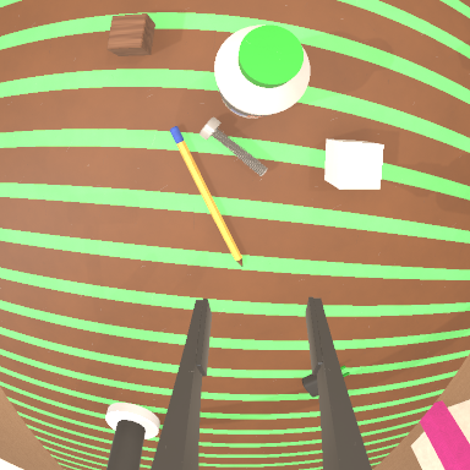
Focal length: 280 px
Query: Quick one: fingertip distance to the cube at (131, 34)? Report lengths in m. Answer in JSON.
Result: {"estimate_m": 0.213}
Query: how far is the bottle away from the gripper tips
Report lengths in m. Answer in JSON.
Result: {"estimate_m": 0.110}
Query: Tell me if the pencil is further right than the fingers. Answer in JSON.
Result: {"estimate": false}
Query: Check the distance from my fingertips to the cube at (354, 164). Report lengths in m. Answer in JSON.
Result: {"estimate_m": 0.145}
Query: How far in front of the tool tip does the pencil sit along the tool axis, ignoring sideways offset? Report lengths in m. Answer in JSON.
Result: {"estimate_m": 0.131}
